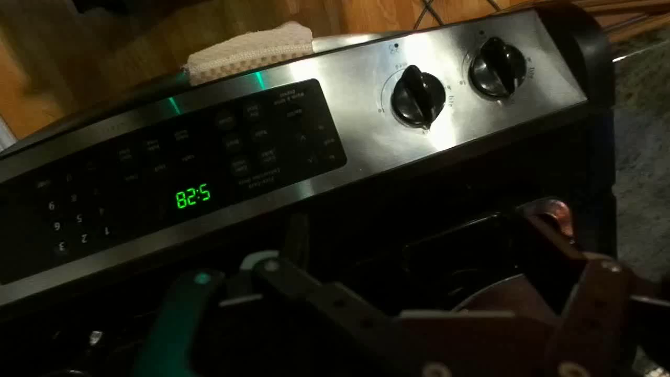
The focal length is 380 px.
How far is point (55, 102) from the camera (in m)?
1.085
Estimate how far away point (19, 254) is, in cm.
32.4
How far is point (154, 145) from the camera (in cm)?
33.4
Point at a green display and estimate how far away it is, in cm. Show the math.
Location: (196, 195)
Opposite edges: (176, 201), (209, 191)
Size in pixels = √((209 - 176)² + (201 - 191)²) = 34 px
Actual size ≈ 2.9 cm
Distance from the camera = focal length × actual size / size in pixels = 380 × 2.9 / 34 = 32.4 cm
